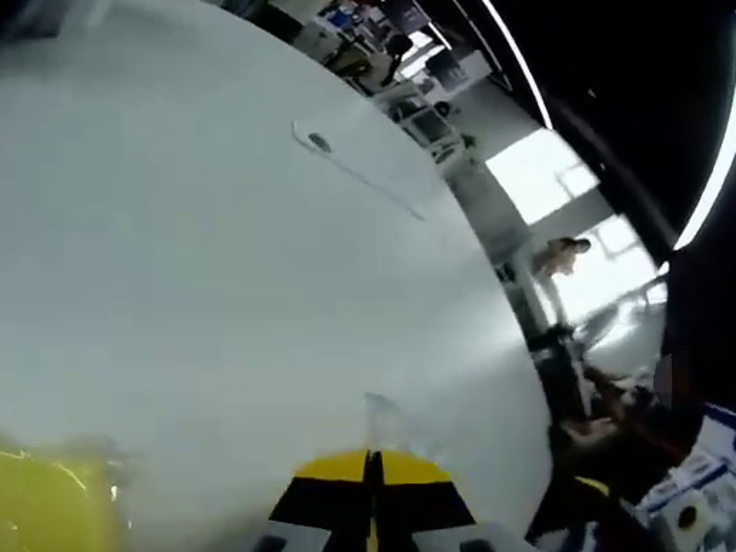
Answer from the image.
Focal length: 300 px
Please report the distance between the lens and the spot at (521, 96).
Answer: The camera is 464.4 cm from the spot at (521, 96).
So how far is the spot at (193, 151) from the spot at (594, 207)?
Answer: About 531.0 cm, straight-line.
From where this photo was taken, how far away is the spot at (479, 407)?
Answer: Maybe 35.0 cm.
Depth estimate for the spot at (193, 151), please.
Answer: Depth: 21.1 cm.
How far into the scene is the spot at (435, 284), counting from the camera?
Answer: It's about 44.0 cm away.
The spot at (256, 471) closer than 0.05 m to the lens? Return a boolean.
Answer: False
